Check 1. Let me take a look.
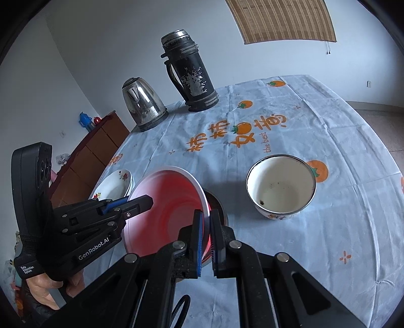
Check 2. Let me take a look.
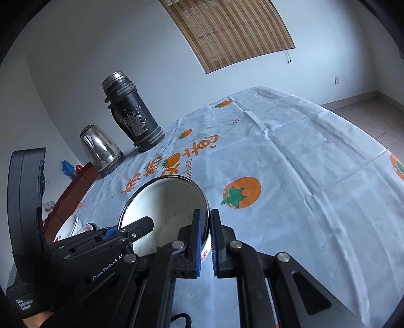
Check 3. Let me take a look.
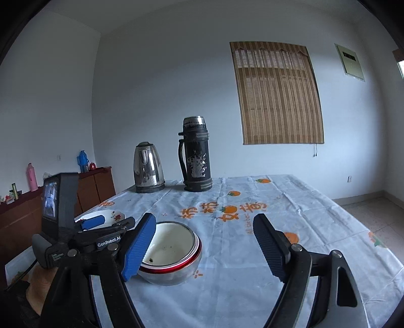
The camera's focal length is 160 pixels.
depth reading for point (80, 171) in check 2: 76.8 in
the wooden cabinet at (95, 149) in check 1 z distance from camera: 71.0 in
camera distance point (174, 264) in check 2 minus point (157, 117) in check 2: -67.5 in
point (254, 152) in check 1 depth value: 12.8 in
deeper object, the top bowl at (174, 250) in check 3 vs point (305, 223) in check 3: point (305, 223) in check 3
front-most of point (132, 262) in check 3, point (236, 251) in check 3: point (132, 262) in check 3
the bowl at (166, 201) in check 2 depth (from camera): 6.7 in
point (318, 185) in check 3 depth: 69.3 in
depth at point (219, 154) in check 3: 77.0 in
